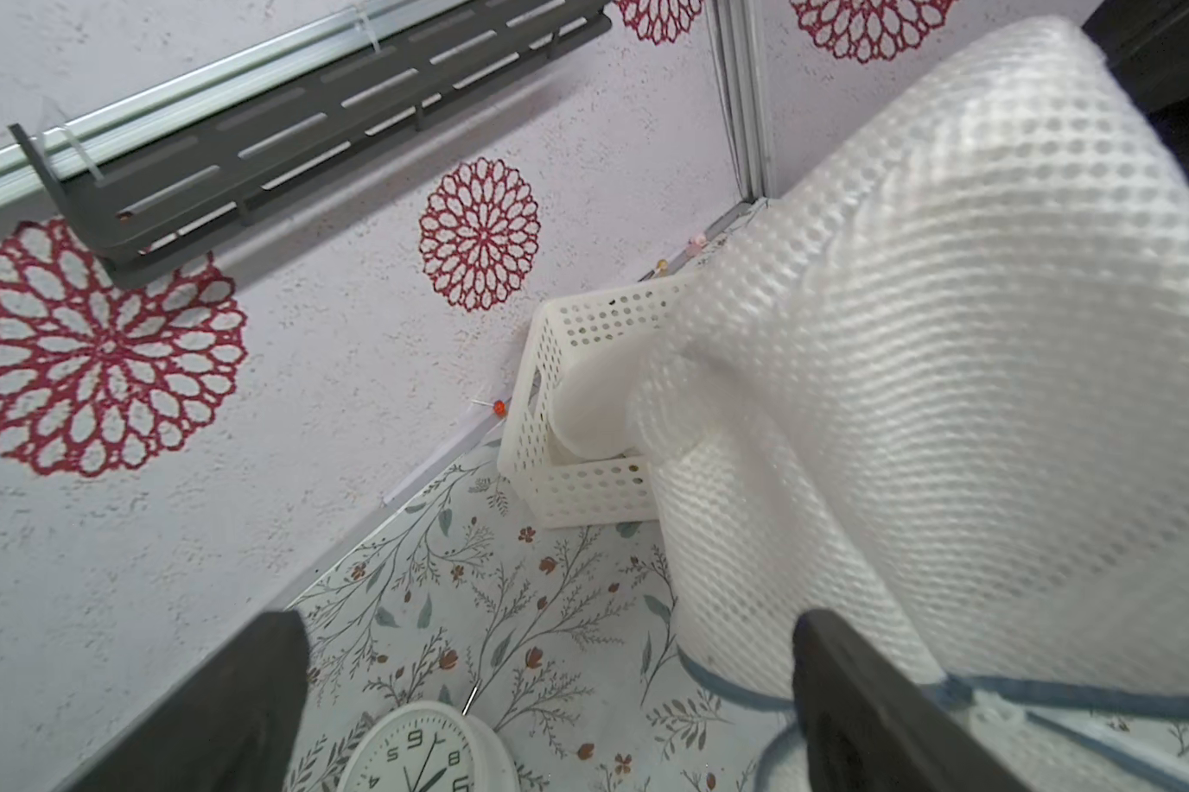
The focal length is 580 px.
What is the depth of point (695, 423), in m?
0.170
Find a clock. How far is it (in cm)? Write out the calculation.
Position in the image: (433, 771)
Edge pixels: (346, 767), (514, 767)
Size in the image = 514 − 346 = 168 px
Physical size ≈ 10.9 cm
Depth = focal length × physical size / size in the image = 580 × 10.9 / 168 = 37.6 cm
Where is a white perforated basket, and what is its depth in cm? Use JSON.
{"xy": [571, 491], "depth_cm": 50.5}
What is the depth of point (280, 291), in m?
0.551
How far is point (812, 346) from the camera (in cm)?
12.9
